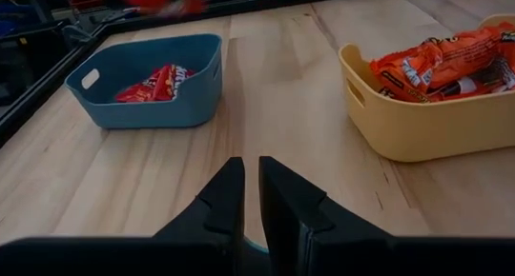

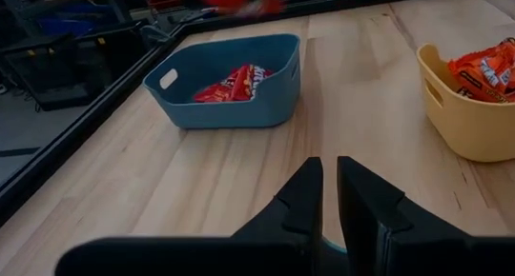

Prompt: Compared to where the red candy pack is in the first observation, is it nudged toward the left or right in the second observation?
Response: right

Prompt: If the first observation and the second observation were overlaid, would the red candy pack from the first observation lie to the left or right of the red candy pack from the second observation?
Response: left

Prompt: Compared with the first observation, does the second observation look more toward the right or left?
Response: left

